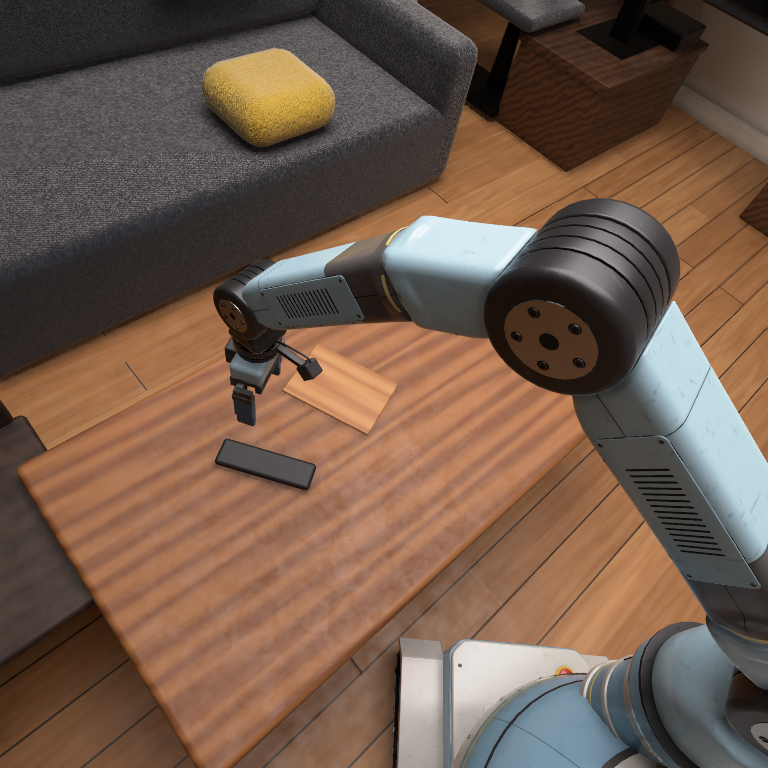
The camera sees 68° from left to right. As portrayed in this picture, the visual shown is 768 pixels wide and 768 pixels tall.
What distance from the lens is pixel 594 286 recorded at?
1.176 feet

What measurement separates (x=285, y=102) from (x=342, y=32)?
0.83 m

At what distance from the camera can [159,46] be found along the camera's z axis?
84.57 inches

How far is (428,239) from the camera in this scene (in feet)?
1.56

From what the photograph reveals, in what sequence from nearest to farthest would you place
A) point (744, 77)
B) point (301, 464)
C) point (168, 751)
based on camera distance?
point (301, 464) → point (168, 751) → point (744, 77)

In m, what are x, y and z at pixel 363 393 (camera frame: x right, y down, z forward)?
(-0.047, 0.022, 1.298)

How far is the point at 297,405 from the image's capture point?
4.139 ft

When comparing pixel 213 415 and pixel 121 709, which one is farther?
pixel 121 709

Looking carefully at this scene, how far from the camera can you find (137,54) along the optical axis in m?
2.10

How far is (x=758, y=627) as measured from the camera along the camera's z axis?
48.8 centimetres

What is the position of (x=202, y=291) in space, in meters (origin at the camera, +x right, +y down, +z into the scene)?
(-0.646, -0.329, 2.016)

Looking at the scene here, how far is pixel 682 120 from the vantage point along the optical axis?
10.790 feet

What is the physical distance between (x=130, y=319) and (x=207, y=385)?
32.45 inches

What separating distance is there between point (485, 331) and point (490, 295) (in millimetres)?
54

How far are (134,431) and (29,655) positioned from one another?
2.132 feet

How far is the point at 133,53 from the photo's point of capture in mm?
2095

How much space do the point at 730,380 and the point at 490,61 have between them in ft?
7.51

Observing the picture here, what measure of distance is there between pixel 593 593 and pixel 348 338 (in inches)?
40.45

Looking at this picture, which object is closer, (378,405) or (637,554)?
(378,405)

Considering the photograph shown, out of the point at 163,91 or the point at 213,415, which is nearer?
the point at 213,415

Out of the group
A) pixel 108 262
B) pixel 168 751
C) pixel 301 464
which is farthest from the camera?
pixel 108 262

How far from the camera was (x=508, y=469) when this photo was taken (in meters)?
1.26

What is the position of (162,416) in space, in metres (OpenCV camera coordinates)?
(-0.467, 0.068, 1.194)
